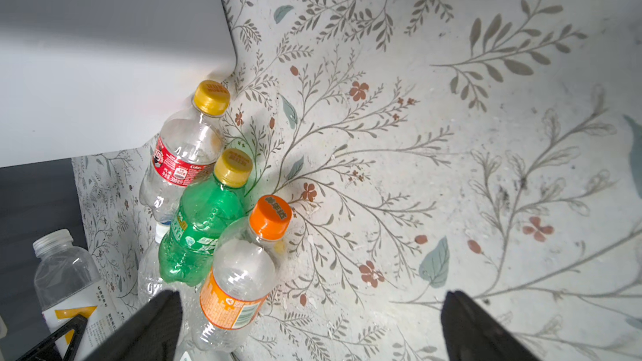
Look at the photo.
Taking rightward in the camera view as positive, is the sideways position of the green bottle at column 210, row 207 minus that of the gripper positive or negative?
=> Negative.
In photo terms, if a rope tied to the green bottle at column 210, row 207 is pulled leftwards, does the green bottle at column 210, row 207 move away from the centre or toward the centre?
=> Away from the centre.
